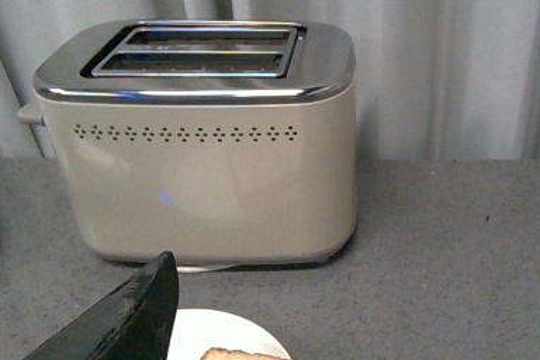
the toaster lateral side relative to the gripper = left
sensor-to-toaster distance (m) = 0.42
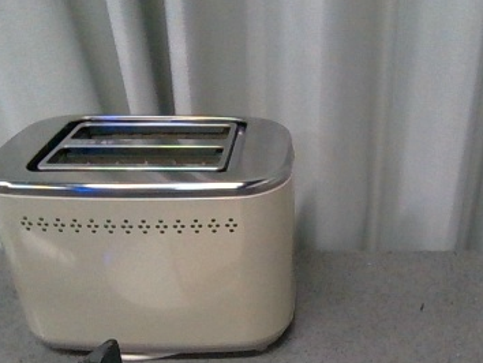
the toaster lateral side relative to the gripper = left
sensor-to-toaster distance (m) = 0.42
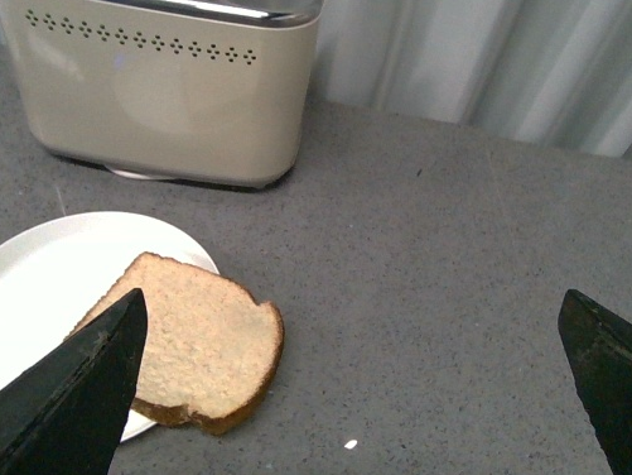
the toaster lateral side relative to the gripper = left
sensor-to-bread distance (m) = 0.33
